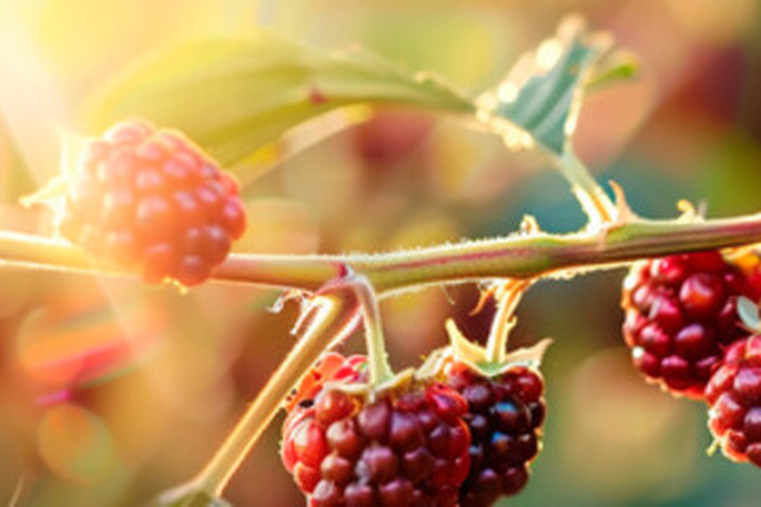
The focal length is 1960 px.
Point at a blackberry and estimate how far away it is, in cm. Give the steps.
Pixel: (151, 203)
Opposite edges: (62, 174), (239, 235)
Size in the image = √((239 − 62)² + (235 − 174)²) = 187 px
Actual size ≈ 2.2 cm
Depth = focal length × actual size ÷ size in the image = 1960 × 2.2 ÷ 187 = 23.1 cm
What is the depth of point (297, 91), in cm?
33.5
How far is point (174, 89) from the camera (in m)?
0.337
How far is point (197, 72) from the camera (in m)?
0.338
